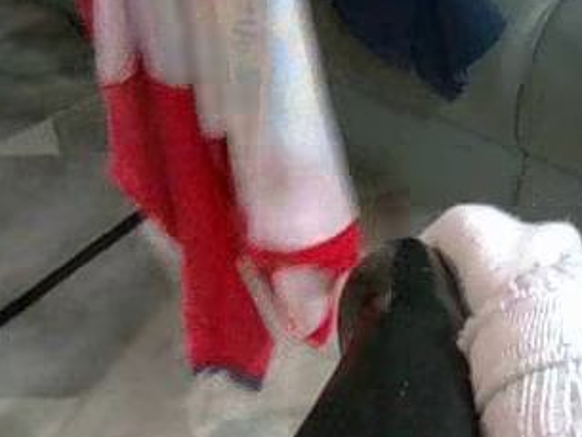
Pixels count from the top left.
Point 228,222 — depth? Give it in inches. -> 24.6
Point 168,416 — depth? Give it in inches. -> 35.6
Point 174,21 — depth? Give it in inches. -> 19.9
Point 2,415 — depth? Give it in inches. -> 36.5
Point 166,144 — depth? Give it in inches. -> 22.9
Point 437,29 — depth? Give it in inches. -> 18.7
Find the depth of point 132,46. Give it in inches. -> 21.2
